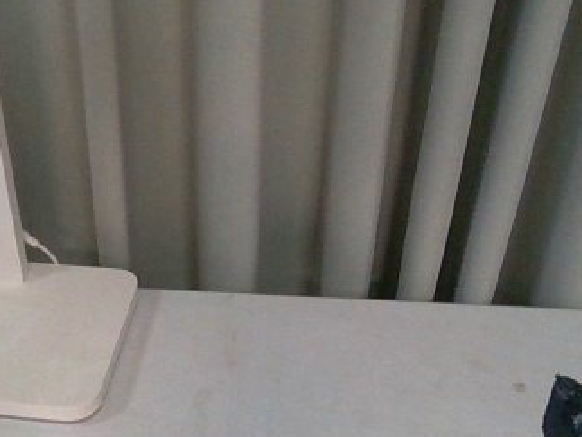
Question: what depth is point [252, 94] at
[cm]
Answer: 52.8 cm.

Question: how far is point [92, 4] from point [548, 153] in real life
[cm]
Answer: Best guess: 35.1 cm.

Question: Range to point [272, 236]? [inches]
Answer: 23.9 in.

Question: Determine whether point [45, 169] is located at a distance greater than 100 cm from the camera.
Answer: No

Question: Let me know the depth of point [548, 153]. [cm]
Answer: I'd say 56.2 cm.

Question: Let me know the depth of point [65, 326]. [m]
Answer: Around 0.483 m.

